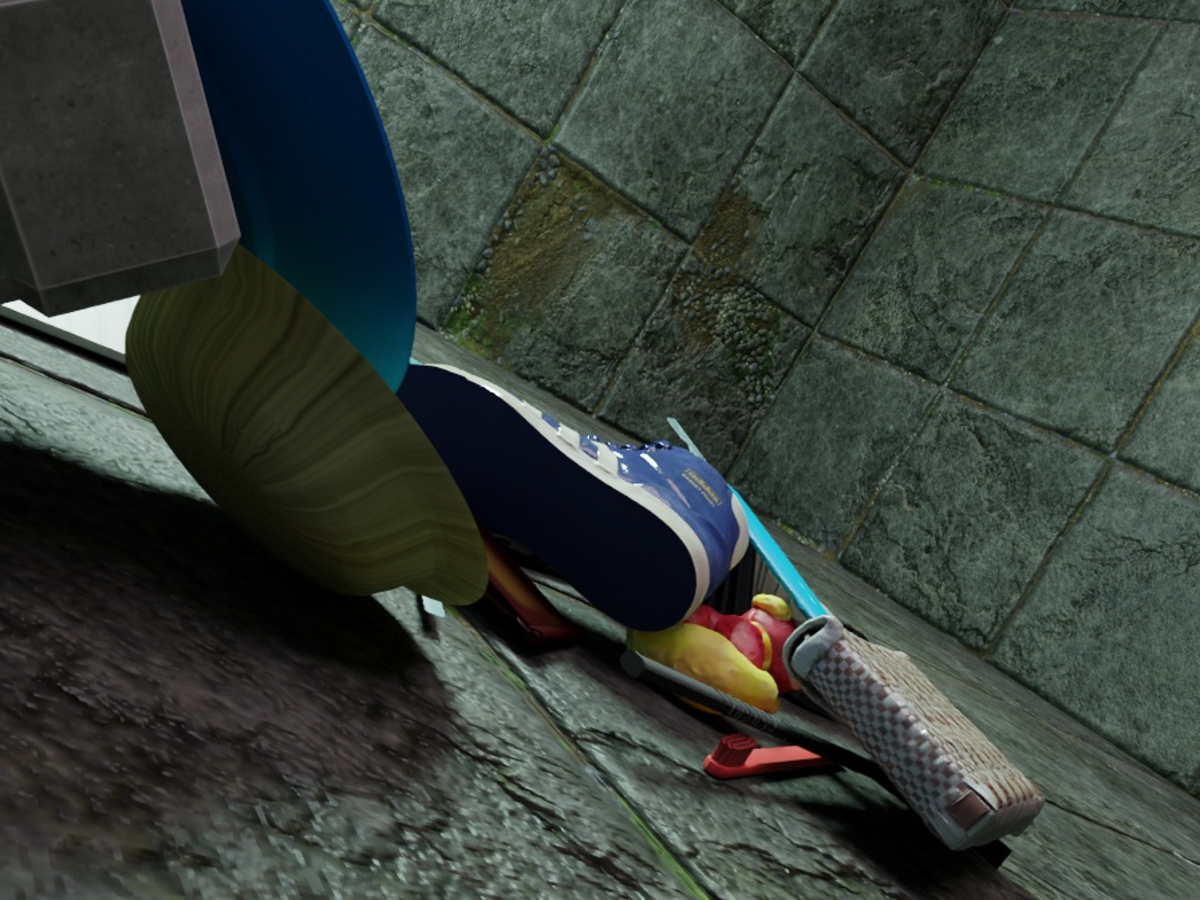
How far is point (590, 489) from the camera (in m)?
0.655
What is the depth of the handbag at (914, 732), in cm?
63.9
